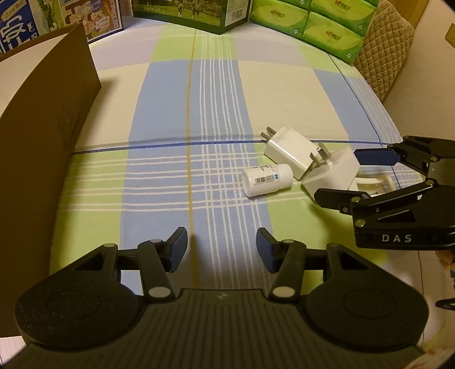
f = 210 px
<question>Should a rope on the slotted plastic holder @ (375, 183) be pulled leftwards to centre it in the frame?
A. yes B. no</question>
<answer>A</answer>
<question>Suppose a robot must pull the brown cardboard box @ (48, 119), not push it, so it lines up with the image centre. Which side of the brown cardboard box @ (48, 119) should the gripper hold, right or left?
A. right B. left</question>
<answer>A</answer>
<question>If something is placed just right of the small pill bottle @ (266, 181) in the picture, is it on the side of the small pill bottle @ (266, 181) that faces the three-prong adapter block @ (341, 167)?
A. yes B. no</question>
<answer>A</answer>
